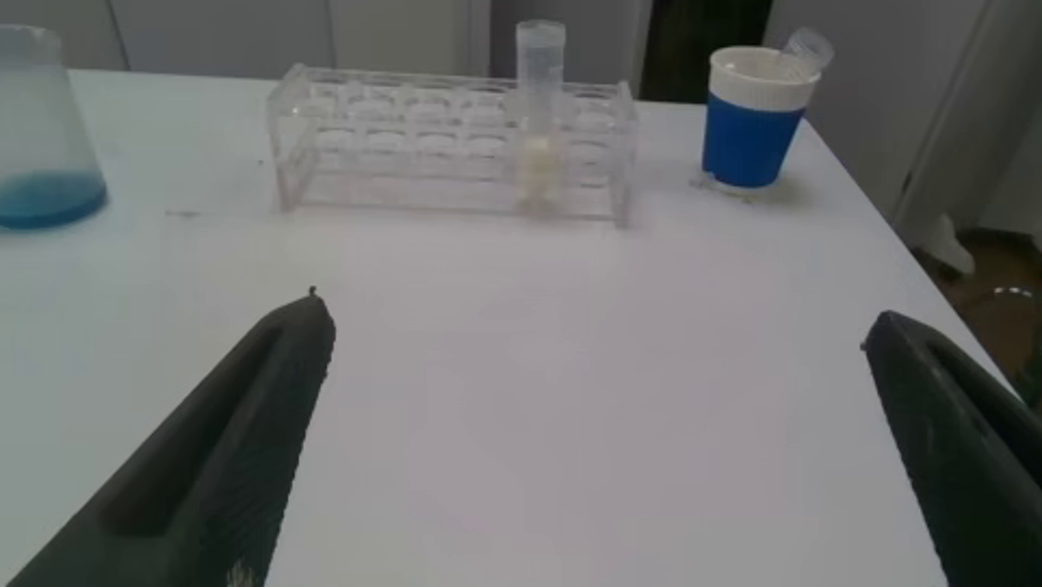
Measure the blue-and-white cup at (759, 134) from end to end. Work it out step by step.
Physical size ≈ 10.1 cm
Edge pixels: (755, 186), (767, 48)
Size in pixels = √((767 − 755)² + (186 − 48)²) = 139 px
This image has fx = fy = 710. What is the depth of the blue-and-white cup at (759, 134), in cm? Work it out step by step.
Depth = focal length × physical size ÷ size in pixels = 710 × 10.1 ÷ 139 = 51.6 cm
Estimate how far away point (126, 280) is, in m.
0.409
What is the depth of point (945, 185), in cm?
169.0
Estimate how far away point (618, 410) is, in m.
0.351
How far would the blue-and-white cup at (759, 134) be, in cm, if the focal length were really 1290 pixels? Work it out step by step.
Depth = focal length × physical size ÷ size in pixels = 1290 × 10.1 ÷ 139 = 93.7 cm
